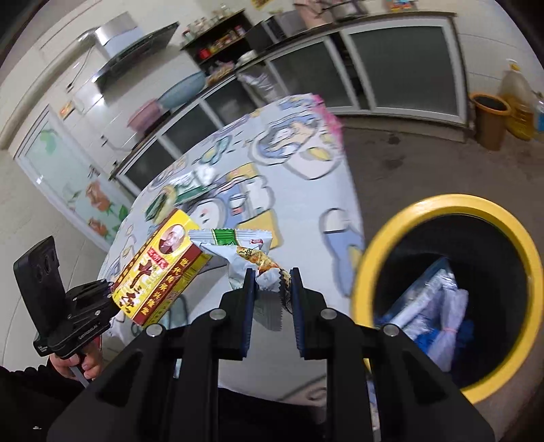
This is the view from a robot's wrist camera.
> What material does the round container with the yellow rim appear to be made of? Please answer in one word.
Plastic
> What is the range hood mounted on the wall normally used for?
It is normally used to draw away smoke, steam and odours produced during cooking.
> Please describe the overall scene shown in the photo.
The photo shows a kitchen in which a black gripper is positioned over a table with a patterned cloth, close to some crumpled packaging. A hand at the left is near a yellow and red package, and a round container with a yellow rim stands on the floor to the right. Counters, cabinets and various kitchen items are visible in the background.
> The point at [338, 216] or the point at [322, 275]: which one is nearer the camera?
That's the point at [322, 275].
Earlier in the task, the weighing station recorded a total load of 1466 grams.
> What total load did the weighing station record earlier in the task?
The weighing station recorded a total load of 1466 grams.
